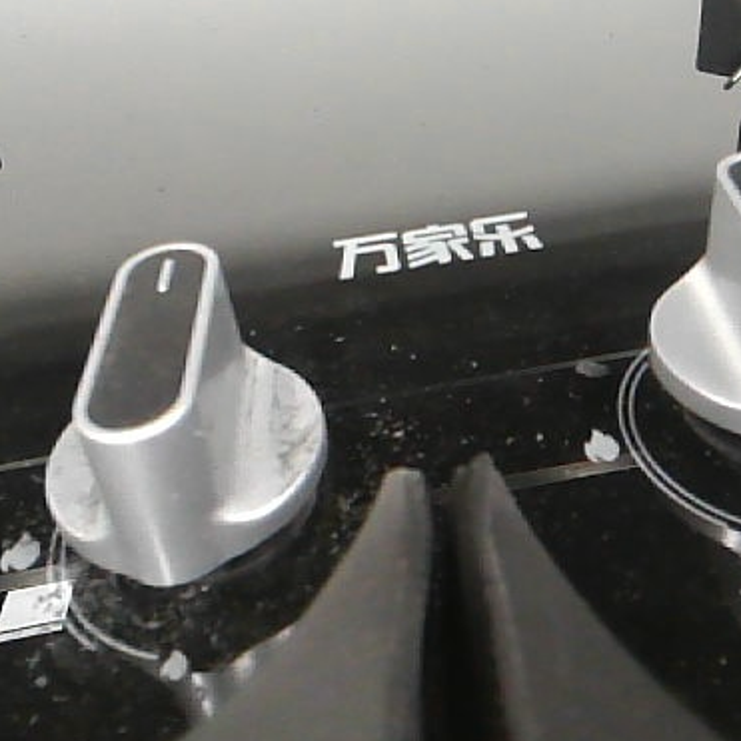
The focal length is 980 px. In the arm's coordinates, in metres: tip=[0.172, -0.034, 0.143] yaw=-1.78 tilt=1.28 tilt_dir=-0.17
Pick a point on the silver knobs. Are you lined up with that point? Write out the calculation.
Silver knobs: at (180, 410)
Where the gripper would land if lowered straight down: (461, 713)
Error right in the picture ≈ -0.034 m
Error up in the picture ≈ 0.019 m
Picture right, in the arm's axes = (cos(yaw), sin(yaw)) = (cos(-1.78), sin(-1.78)) = (-0.208, -0.978)
Picture up, in the arm's axes = (-sin(yaw), cos(yaw)) = (0.978, -0.208)
Move = error right * picture right + error up * picture up = -0.034 * (-0.208, -0.978) + 0.019 * (0.978, -0.208) = (0.026, 0.029) m
Goal = tip + move = (0.172, -0.034) + (0.026, 0.029) = (0.198, -0.005) m
Distance to move = sqrt(0.026^2 + 0.029^2) = 0.039 m
Lined up (within 0.02 m)? 0.039 >= 0.02, so no
